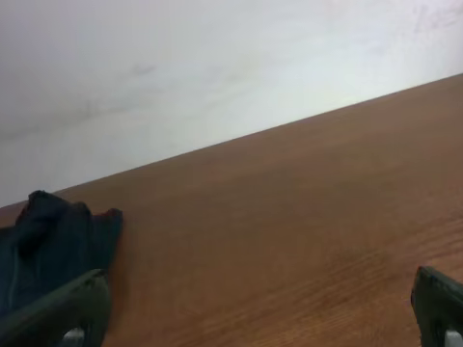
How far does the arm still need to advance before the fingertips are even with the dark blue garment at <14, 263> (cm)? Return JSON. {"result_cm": 13.6}
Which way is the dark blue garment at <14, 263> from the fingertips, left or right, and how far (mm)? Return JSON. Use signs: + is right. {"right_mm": -215}
